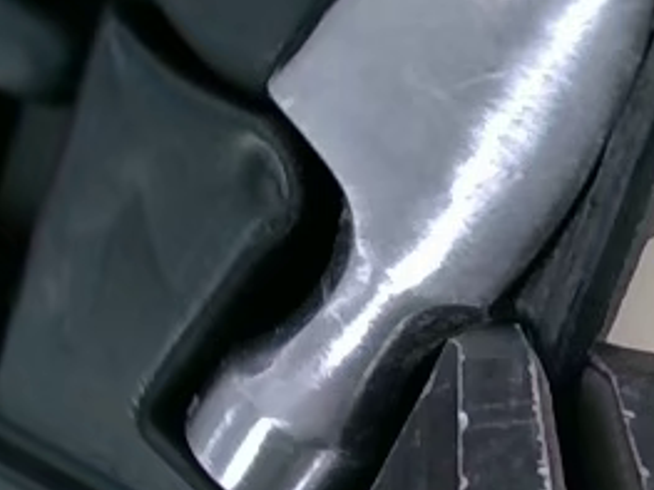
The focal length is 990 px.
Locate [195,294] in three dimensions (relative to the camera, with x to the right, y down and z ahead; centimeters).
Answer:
(-1.5, 0.6, 12.0)

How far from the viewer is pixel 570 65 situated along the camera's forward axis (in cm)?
9.5

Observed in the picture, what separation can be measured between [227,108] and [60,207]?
0.03 m

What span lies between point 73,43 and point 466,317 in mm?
63

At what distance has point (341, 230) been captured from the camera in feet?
0.36

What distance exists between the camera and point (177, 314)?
0.397 ft

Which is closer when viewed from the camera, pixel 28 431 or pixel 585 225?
pixel 585 225

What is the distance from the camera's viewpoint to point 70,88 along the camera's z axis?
13.3cm

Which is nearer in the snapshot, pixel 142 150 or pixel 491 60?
pixel 491 60

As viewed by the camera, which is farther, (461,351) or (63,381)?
(63,381)

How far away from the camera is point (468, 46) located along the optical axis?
0.329 feet

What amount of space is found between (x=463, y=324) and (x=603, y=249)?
0.02 meters

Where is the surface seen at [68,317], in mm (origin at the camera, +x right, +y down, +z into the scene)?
(-32, 9, 128)

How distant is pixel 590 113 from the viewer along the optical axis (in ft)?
0.31

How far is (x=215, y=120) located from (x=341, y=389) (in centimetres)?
3.5

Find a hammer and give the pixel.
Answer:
[441,115]

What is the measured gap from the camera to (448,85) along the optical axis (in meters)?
0.10

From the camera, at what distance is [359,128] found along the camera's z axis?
0.348 feet
